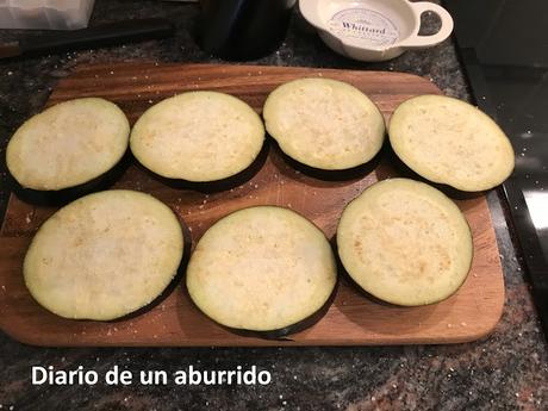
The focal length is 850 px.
the round eggplant slice at (104, 255) aperture needed	0.10 meters
the knife handle at (98, 36) end-to-end length	0.12 meters
viewer distance to the knife handle at (98, 36)	0.65 meters
